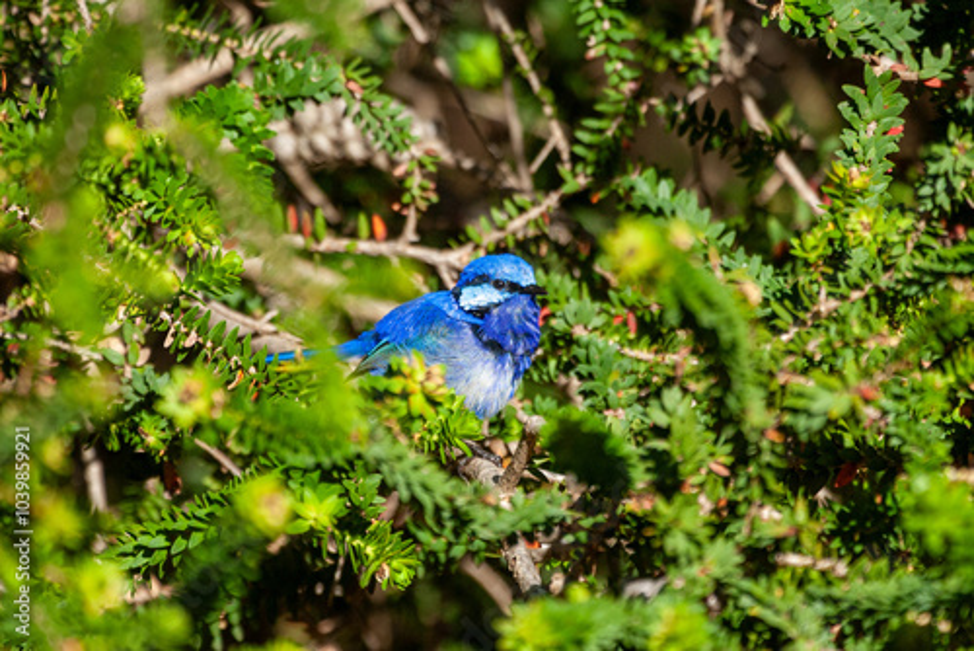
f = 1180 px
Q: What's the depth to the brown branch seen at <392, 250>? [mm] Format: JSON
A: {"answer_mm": 393}
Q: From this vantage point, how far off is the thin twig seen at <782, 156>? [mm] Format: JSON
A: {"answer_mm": 410}
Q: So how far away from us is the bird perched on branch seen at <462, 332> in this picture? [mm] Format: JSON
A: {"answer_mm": 414}
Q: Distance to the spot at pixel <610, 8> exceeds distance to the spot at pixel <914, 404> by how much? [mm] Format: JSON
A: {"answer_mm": 94}
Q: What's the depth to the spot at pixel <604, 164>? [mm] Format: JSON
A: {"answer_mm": 376}
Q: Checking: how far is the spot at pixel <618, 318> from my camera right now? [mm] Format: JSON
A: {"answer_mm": 341}
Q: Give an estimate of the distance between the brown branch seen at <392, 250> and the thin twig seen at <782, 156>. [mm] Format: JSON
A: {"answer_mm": 139}
